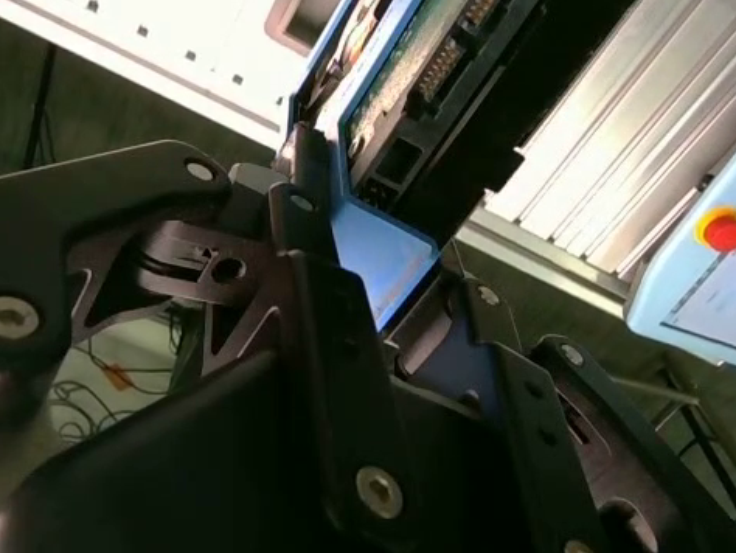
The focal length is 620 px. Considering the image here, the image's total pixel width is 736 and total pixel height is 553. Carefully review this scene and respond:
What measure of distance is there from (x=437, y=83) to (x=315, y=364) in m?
0.068

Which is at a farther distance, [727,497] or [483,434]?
[727,497]

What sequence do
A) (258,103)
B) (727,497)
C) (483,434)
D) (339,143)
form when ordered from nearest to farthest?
(483,434)
(339,143)
(258,103)
(727,497)

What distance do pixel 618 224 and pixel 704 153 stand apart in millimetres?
90

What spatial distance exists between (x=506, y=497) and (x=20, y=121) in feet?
4.923

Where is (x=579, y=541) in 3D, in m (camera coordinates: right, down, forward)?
(0.026, 0.033, 0.079)

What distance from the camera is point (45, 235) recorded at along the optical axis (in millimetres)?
77

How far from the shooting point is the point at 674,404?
1.722m

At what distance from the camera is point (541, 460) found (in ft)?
0.289

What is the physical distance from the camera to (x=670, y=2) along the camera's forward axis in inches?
18.26

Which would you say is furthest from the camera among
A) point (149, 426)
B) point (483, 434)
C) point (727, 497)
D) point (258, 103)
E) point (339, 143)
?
point (727, 497)

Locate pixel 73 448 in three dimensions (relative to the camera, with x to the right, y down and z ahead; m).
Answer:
(-0.030, 0.017, 0.061)

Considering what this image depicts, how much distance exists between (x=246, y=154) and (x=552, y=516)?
1368mm

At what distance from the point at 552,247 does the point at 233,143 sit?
95.0 cm

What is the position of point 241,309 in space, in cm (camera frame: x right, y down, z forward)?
(-2.3, 0.6, 11.2)

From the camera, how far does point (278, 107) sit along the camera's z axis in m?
0.491

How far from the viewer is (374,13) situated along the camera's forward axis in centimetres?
18.0

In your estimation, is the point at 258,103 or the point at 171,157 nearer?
the point at 171,157

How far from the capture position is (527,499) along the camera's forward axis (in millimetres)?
81

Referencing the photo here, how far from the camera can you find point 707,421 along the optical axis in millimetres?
1658

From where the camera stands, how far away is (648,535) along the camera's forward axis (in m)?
0.104

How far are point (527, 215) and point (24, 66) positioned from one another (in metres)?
1.172

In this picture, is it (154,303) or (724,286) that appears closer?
(154,303)
